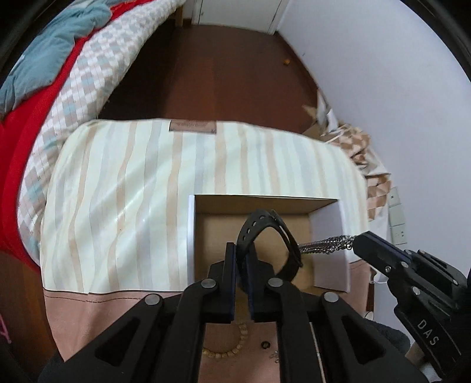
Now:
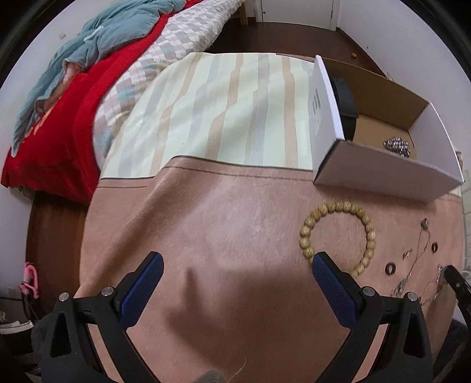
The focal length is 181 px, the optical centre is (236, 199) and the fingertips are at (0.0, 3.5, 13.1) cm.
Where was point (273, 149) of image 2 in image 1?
[159, 277]
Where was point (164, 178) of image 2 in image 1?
[91, 310]
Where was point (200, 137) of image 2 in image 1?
[103, 268]
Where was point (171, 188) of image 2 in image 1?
[98, 314]
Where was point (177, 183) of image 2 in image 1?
[100, 311]
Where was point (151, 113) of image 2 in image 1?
[60, 222]
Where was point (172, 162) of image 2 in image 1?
[91, 298]
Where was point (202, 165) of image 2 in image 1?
[111, 296]
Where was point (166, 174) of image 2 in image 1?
[91, 307]
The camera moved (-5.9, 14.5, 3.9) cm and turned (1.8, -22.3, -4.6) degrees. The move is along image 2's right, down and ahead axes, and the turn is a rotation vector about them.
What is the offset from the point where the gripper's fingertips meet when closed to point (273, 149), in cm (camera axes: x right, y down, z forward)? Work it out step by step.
Match in image 1: (159, 277)
Lens distortion: too large to triangulate
Depth by eye ≈ 17.3 cm
Right of the camera ≈ 3.6 cm
Down from the camera ≈ -5.0 cm
Offset = (right, down, depth) - fingertips = (3.6, -5.0, 17.3) - (0.0, 3.5, 13.1) = (3.6, -8.5, 4.2) cm
Between the fingers? no
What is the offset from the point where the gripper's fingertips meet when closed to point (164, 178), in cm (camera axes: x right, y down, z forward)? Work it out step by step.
Match in image 1: (91, 310)
Lens distortion: too large to triangulate
Depth by eye ≈ 15.4 cm
Right of the camera ≈ -6.6 cm
Down from the camera ≈ -1.9 cm
Offset = (right, down, depth) - fingertips = (-6.6, -1.9, 15.4) - (0.0, 3.5, 13.1) = (-6.6, -5.4, 2.3) cm
Between the fingers? no
